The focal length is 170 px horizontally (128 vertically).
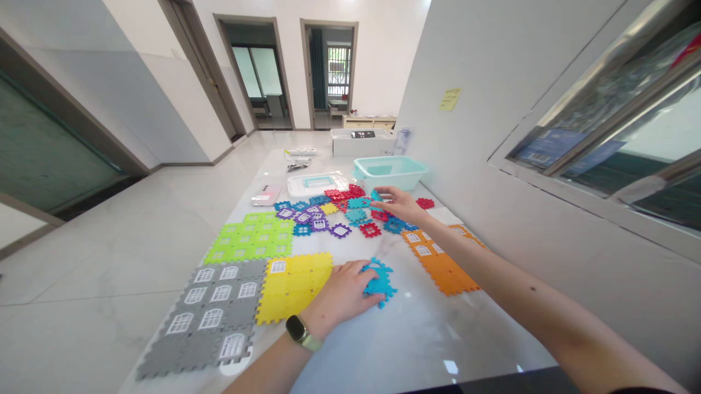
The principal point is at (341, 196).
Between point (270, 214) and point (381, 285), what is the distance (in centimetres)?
39.9

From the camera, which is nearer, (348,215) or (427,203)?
(348,215)

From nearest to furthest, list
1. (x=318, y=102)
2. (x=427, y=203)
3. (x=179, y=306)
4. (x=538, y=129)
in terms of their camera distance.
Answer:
(x=179, y=306), (x=538, y=129), (x=427, y=203), (x=318, y=102)

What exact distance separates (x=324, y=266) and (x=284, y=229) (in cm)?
18.2

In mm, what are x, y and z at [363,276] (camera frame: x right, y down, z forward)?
(42, 198, 317)

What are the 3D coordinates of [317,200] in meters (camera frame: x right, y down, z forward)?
(-0.083, 0.020, 0.586)

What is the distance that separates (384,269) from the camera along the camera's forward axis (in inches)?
14.88

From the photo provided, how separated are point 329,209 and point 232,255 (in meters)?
0.299

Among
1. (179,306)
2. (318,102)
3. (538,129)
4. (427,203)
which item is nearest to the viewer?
(179,306)

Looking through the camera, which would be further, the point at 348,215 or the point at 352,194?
the point at 352,194

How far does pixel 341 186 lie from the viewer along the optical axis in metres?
0.670

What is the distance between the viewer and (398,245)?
1.448 feet

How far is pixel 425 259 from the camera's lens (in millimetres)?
405

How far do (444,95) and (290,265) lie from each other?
80.7 cm

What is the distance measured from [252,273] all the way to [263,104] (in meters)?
6.502

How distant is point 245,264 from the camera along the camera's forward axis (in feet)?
1.272

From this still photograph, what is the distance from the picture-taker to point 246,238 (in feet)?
1.495

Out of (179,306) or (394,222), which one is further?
(394,222)

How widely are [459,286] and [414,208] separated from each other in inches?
9.06

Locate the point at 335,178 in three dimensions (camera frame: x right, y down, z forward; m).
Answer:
(-0.025, -0.098, 0.714)

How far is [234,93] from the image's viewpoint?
2812 mm

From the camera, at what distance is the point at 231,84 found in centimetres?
268.2

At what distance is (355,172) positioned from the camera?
25.06 inches
